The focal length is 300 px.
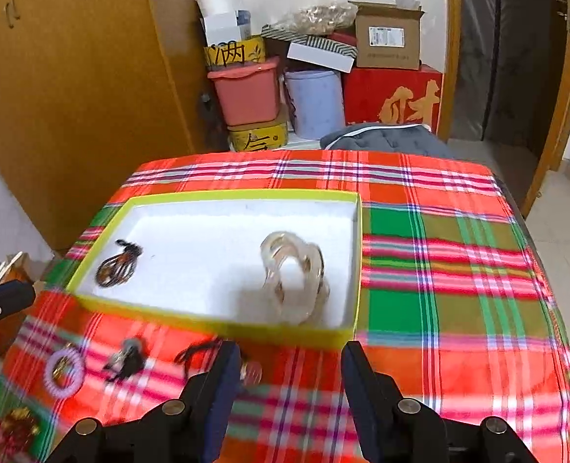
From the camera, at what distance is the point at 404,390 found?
17.6 cm

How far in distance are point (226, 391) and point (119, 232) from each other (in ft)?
1.020

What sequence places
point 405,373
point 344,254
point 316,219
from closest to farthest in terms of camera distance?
point 405,373
point 344,254
point 316,219

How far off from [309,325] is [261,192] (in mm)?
152

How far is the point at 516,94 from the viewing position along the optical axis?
1.263 meters

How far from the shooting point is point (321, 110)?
0.993 m

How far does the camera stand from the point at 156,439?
5.6 cm

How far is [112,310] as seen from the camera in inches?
9.61

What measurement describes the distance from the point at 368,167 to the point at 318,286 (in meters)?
0.231

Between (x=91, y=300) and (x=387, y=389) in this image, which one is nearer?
(x=387, y=389)

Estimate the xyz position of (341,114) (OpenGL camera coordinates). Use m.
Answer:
(0.203, 0.436, -1.040)

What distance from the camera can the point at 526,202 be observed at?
92.8 cm

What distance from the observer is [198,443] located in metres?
0.059

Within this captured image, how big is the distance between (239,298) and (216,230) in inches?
3.83

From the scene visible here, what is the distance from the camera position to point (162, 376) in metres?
0.205

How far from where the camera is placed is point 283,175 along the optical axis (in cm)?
39.0

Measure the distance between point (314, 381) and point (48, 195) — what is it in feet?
3.687

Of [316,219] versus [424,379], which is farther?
[316,219]

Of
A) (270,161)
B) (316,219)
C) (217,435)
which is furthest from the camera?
(270,161)

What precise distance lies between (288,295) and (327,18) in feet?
3.094

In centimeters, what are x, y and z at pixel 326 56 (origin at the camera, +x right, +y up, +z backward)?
(13.1, 57.6, -85.5)

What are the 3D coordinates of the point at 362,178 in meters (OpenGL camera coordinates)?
(0.097, 0.068, -0.368)

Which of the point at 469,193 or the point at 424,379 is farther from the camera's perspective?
the point at 469,193
